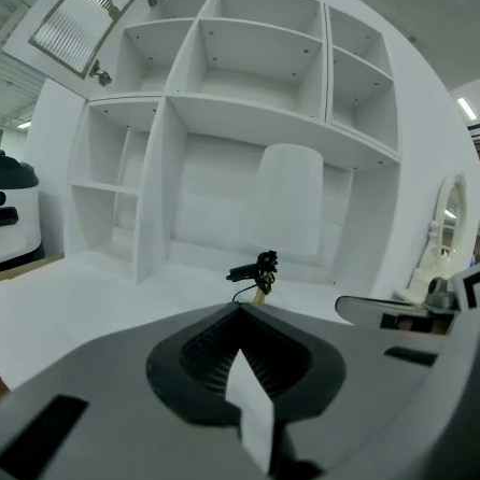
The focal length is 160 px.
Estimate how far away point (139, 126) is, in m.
0.52
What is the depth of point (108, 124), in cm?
44.2
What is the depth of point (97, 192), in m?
0.48
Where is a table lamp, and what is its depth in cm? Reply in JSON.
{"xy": [285, 207], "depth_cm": 24.4}
